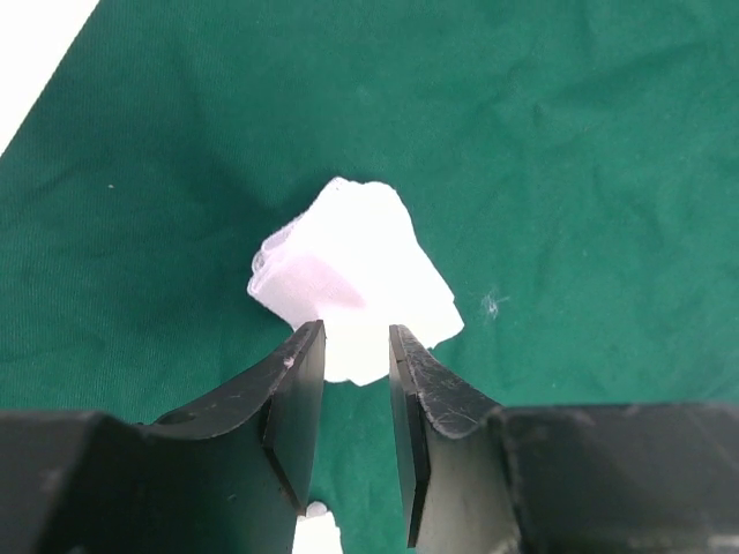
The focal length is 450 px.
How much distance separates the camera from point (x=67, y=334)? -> 133 mm
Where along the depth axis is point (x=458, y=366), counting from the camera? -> 190 mm
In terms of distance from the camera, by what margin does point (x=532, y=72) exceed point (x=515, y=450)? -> 121 mm
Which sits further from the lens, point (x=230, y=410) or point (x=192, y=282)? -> point (x=192, y=282)
